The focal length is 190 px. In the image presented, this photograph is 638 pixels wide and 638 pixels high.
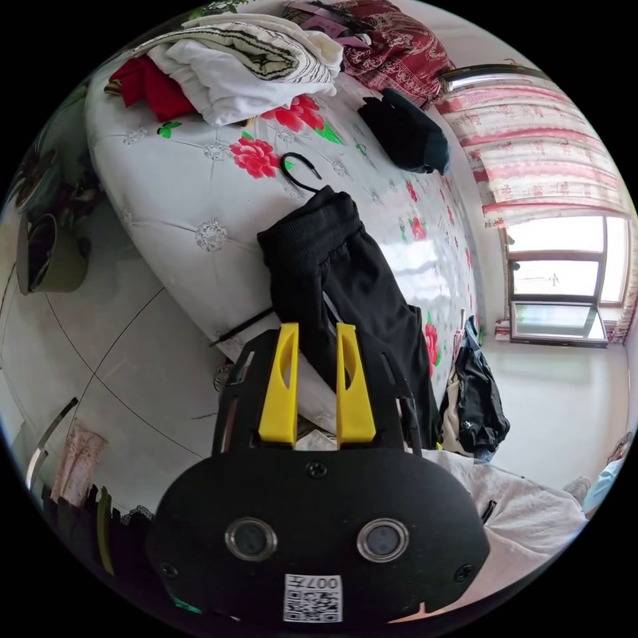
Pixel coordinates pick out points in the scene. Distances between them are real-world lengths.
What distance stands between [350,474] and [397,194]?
596mm

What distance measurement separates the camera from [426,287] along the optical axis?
1.740ft

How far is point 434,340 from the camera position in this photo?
586mm

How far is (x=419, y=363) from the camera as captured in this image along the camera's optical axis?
41.2cm

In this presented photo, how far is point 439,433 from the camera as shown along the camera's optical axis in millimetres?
596

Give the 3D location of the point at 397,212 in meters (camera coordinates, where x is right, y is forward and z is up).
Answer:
(0.199, 0.422, 0.294)

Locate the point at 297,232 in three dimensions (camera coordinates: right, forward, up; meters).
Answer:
(-0.024, 0.166, 0.086)

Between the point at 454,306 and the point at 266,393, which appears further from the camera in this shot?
the point at 454,306

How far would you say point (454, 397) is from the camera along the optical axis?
2.346 ft

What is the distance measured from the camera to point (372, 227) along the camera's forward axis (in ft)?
1.13

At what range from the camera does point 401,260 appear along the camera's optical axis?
1.379ft

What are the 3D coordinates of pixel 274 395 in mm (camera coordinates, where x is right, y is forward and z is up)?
(-20, 74, -31)

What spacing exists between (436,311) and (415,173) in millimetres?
581

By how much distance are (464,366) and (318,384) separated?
2.977 ft

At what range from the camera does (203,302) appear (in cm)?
17.1

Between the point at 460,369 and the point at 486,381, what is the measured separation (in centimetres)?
17.4

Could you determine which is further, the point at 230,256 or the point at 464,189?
the point at 464,189

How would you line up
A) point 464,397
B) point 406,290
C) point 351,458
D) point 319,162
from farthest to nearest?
point 464,397
point 406,290
point 319,162
point 351,458

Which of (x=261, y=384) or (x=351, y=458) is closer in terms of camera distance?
(x=351, y=458)

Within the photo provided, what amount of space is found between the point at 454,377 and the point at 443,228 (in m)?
0.75

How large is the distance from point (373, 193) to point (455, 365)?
88.7cm

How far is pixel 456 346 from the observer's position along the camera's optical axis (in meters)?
0.81

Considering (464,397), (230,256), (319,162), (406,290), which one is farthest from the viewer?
(464,397)
